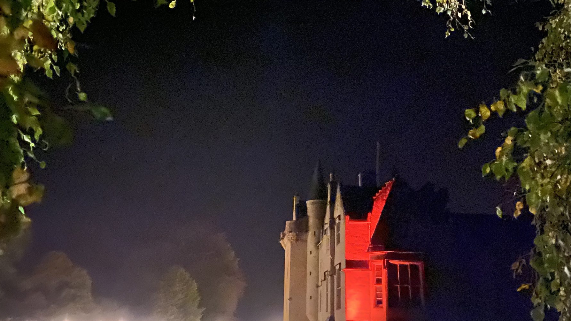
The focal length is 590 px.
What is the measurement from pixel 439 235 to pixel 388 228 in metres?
3.26

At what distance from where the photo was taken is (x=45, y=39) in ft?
8.50

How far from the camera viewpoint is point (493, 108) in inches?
137

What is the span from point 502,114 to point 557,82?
5.52 feet

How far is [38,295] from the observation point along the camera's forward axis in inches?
2829

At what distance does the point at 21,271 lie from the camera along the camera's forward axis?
238ft

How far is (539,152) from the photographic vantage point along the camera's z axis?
3.34m

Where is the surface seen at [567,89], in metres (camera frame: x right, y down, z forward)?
(1.48, -0.37, 3.01)

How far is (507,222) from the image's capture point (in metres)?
36.7

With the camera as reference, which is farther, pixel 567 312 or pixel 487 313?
pixel 487 313

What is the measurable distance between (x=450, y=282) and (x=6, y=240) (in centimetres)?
3319

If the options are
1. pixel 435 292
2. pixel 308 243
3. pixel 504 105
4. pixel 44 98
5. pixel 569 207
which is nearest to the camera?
pixel 44 98

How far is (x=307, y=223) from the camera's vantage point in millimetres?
48307

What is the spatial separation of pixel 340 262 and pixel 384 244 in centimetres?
365

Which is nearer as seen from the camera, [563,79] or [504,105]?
[504,105]

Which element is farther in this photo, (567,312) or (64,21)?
(64,21)

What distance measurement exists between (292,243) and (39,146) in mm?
44760

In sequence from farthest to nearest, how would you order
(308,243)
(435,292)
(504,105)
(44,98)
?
(308,243), (435,292), (504,105), (44,98)

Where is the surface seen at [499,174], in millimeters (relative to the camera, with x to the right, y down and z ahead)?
(1256, 85, 3384)

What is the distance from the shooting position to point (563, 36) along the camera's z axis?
16.9 feet

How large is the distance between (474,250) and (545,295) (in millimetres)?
32981

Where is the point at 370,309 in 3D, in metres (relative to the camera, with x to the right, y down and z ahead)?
(4.82, 8.45, 33.00)

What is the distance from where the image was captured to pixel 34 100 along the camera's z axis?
2625mm
